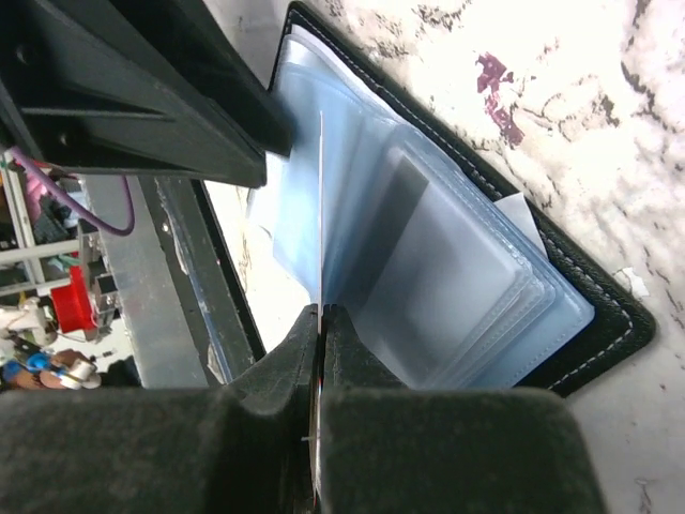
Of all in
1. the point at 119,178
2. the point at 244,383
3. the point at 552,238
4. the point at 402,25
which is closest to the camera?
the point at 244,383

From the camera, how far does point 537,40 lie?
0.096 m

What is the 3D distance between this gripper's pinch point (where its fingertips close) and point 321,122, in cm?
6.9

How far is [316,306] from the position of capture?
143mm

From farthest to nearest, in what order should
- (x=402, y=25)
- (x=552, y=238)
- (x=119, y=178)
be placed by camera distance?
(x=119, y=178) > (x=402, y=25) > (x=552, y=238)

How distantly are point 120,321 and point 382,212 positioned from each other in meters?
0.997

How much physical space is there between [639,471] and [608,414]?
0.014 m

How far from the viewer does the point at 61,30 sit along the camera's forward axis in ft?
0.410

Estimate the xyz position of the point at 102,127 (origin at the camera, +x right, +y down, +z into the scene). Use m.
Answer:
(-0.088, -0.048, 0.150)

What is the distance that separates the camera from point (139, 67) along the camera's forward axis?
12.5 centimetres

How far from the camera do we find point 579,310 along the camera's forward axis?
3.72 inches

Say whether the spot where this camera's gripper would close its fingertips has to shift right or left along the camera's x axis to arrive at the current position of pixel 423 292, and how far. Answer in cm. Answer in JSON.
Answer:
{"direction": "right", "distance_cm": 2.9}

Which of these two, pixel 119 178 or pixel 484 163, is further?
pixel 119 178

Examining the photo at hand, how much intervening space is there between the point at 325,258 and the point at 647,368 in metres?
0.110

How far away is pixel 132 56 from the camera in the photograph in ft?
0.406

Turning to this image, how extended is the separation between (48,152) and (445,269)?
14.4 centimetres

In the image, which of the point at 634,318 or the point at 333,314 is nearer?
the point at 634,318

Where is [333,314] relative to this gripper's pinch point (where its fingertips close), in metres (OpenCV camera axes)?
(0.002, -0.003, -0.018)

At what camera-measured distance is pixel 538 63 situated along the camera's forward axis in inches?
3.85

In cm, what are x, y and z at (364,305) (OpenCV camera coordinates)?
(0.7, 1.7, 15.9)

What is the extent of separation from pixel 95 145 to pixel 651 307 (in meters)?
0.180

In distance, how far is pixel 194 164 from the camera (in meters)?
0.152

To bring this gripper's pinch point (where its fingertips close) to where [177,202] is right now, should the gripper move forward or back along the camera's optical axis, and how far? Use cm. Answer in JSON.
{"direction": "forward", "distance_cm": 19.7}

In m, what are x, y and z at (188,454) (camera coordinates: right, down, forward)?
(-0.012, 0.014, 0.031)

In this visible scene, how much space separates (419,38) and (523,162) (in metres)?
0.050

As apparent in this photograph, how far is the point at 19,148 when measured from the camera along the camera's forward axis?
0.148 meters
